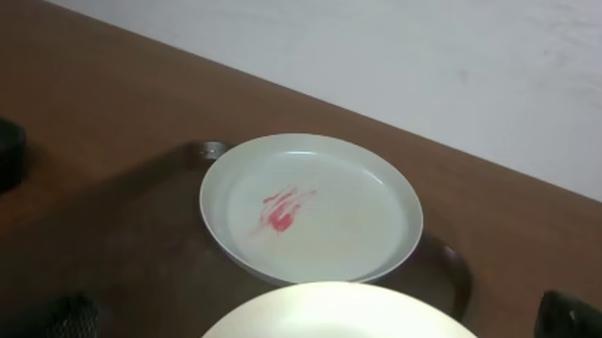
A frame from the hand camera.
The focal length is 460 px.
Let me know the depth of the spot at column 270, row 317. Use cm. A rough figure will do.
Approximately 31 cm
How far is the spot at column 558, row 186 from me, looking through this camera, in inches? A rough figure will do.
Approximately 23 in
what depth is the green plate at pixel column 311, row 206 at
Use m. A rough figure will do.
Approximately 0.44 m
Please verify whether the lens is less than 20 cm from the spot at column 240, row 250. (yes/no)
No
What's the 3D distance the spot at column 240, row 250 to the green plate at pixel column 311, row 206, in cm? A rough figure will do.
Approximately 9 cm
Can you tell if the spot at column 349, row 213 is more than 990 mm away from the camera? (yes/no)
No
